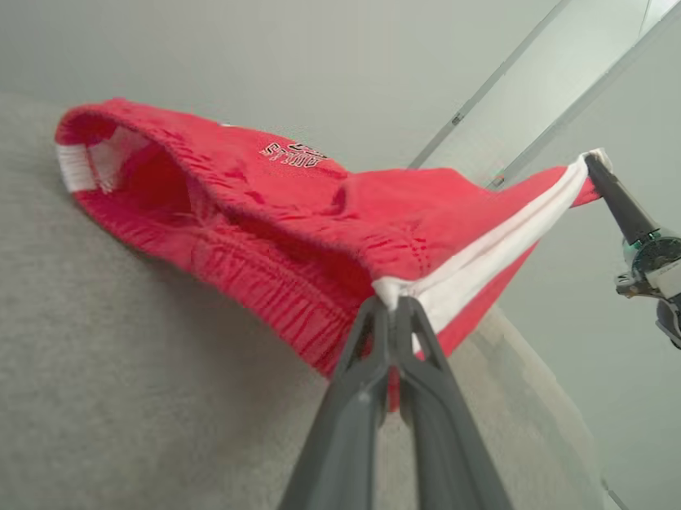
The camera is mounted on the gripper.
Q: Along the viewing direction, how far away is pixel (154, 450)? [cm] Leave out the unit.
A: 14.8
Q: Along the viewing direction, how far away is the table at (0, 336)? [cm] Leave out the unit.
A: 14.8
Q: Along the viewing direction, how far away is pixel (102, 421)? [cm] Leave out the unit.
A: 14.6
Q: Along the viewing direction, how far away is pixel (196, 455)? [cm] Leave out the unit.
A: 15.5
